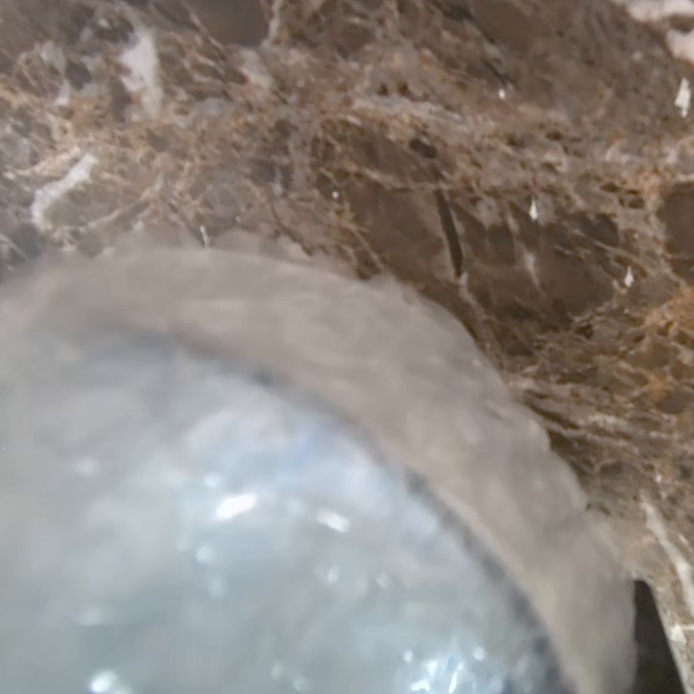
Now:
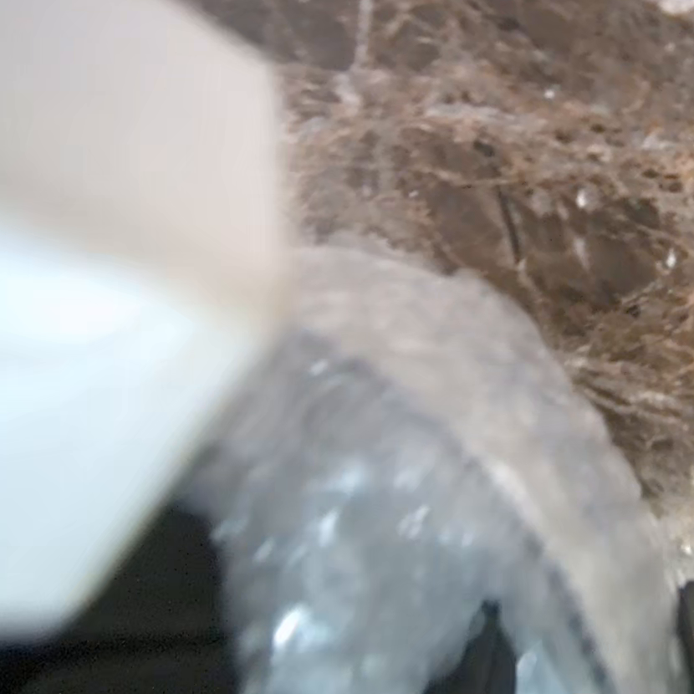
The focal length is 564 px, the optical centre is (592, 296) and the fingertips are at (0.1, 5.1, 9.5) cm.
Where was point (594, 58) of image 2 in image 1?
[554, 60]
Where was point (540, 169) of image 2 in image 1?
[488, 175]
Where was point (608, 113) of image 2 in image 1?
[567, 120]
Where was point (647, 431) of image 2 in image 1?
[596, 454]
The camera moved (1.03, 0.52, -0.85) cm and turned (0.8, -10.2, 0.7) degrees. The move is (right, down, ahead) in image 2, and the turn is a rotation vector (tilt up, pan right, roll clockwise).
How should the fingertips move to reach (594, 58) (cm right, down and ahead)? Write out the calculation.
Match in image 1: (554, 60)
Lens distortion: small
Without the rotation = (554, 60) rotated by (-0.8, 10.2, -0.7) degrees = (652, 68)
Parallax in x = 652 − 594 = 58 px
Pixels from centre = 652 − 592 = 60 px
Depth = (focal length × move right − pixels from centre × move ahead) / parallax = (564 × 1.03 − 60 × (-0.85)) / 58 = (580.92 − (-51)) / 58 = 631.92 / 58 = 10.9 cm
Right of the camera ≈ 0.0 cm
Down from the camera ≈ -4.3 cm
Offset = (right, down, depth) − fingertips = (0.0, -4.3, 10.9) − (0.1, 5.1, 9.5) = (-0.1, -9.4, 1.4) cm
If I closed now, would that point be between the fingertips? no
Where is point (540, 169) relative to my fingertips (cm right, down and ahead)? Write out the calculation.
Match in image 1: (488, 175)
Lens distortion: small
Without the rotation = (488, 175) rotated by (-0.8, 10.2, -0.7) degrees = (588, 186)
Parallax in x = 588 − 540 = 48 px
Pixels from centre = 588 − 592 = -4 px
Depth = (focal length × move right − pixels from centre × move ahead) / parallax = (564 × 1.03 − (-4) × (-0.85)) / 48 = (580.92 − 3.4) / 48 = 577.52 / 48 = 12.0 cm
Right of the camera ≈ -1.1 cm
Down from the camera ≈ -2.5 cm
Offset = (right, down, depth) − fingertips = (-1.1, -2.5, 12.0) − (0.1, 5.1, 9.5) = (-1.2, -7.6, 2.5) cm
If I closed now, would that point be between the fingertips? no
